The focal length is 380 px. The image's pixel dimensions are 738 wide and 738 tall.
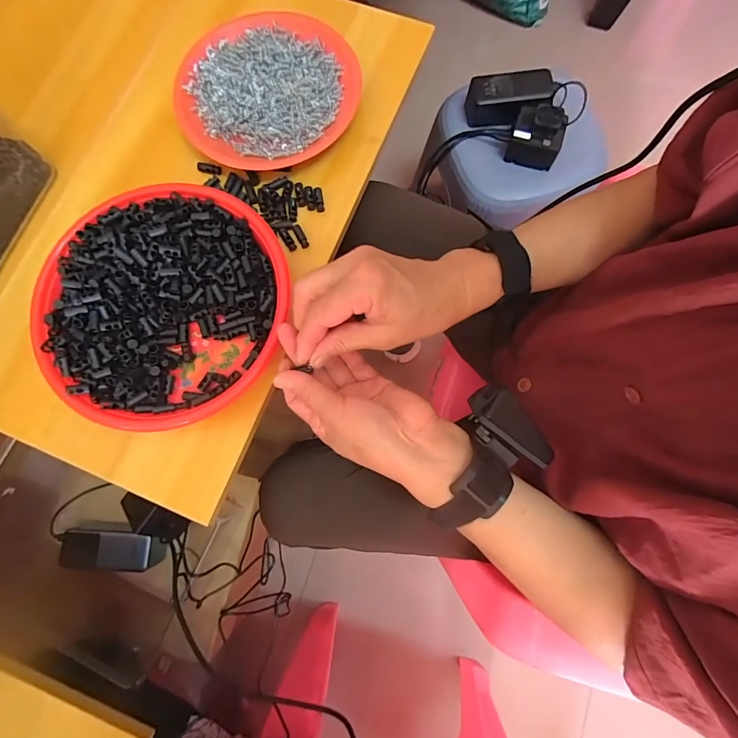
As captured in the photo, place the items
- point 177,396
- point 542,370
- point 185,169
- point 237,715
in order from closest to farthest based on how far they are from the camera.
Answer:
point 542,370
point 177,396
point 185,169
point 237,715

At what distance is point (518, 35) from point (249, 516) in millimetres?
1516

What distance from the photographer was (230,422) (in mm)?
367

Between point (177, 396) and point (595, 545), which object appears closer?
point (595, 545)

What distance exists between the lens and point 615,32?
1.272 meters

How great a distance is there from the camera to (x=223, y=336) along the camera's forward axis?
1.197 feet

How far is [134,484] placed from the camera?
346mm

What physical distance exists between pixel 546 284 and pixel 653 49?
1.692m

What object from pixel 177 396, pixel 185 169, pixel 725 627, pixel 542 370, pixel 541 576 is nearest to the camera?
pixel 725 627

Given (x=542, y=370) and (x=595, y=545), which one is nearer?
(x=595, y=545)

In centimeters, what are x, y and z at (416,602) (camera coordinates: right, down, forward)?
(10.3, 50.6, 82.1)

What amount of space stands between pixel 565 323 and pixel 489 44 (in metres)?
1.296

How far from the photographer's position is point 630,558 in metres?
0.248

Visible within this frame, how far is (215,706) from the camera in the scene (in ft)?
1.952

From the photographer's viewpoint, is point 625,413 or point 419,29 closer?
point 625,413

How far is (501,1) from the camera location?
1.024 m

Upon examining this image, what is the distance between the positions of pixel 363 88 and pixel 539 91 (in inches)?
14.02

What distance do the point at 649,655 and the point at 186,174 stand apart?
1.848ft

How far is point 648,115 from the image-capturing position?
1458mm

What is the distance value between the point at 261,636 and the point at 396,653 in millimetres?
423

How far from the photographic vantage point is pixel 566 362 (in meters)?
0.303

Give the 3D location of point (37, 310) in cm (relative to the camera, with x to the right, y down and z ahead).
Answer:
(-31.3, -5.5, 35.6)

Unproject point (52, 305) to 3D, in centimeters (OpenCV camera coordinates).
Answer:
(-30.2, -6.1, 36.1)
